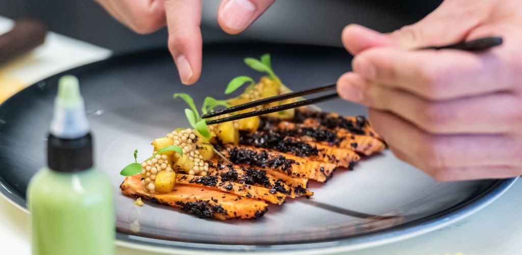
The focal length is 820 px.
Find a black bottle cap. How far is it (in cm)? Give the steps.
Location: (69, 153)
Edges: (47, 154), (92, 152)
Apparent size = √((92 - 47)² + (154 - 152)²) = 45 px
Actual size ≈ 2.4 cm
Distance from the camera = focal length × actual size / apparent size = 820 × 2.4 / 45 = 43.7 cm
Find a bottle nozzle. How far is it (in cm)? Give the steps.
Location: (69, 110)
Edges: (68, 75), (69, 138)
Apparent size = √((69 - 68)² + (138 - 75)²) = 63 px
Actual size ≈ 3.3 cm
Distance from the camera = focal length × actual size / apparent size = 820 × 3.3 / 63 = 43.0 cm
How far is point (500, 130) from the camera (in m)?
0.51
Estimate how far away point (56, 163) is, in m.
0.44
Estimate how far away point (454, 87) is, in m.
0.48
